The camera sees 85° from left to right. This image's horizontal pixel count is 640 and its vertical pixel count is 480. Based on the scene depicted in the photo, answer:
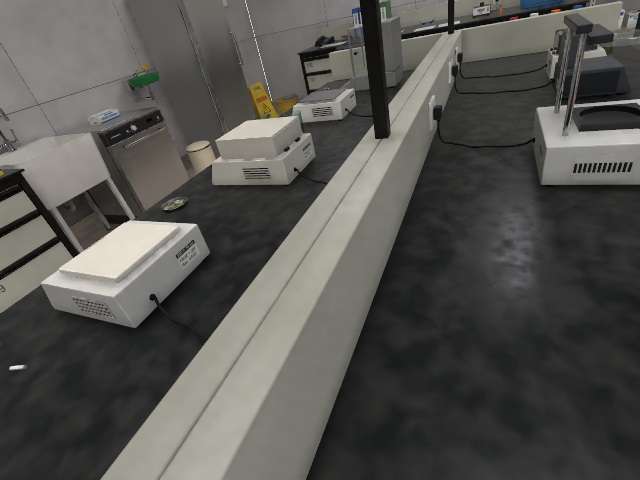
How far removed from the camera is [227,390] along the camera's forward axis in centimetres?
32.3

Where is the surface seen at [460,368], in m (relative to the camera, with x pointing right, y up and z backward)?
(0.192, -0.176, -0.479)

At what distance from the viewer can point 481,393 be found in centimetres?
44.5

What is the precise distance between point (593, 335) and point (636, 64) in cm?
151.9

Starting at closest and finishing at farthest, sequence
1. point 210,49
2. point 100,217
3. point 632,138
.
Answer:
point 632,138 → point 100,217 → point 210,49

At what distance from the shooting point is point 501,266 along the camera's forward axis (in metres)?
0.62

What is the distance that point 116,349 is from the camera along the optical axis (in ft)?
2.11

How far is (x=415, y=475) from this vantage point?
38.6 centimetres

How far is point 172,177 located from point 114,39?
1416mm

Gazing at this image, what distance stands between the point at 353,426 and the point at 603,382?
310mm

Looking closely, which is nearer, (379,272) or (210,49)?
(379,272)

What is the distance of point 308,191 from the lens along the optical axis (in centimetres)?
103.4

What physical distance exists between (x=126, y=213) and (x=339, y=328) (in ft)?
9.68

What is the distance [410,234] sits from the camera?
0.76 m

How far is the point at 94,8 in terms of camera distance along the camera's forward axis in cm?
309.5

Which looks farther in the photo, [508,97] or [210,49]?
[210,49]

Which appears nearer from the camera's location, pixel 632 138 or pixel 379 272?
pixel 379 272

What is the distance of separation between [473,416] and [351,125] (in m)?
1.27

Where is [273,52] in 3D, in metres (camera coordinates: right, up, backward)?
(-0.693, 2.794, -5.227)

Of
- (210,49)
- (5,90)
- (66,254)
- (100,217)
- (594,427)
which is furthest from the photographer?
(210,49)

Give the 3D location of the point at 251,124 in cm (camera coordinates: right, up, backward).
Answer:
(-23.1, 39.0, -118.4)

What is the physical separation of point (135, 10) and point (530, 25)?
3422 mm

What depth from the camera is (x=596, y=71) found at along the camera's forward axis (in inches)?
45.14
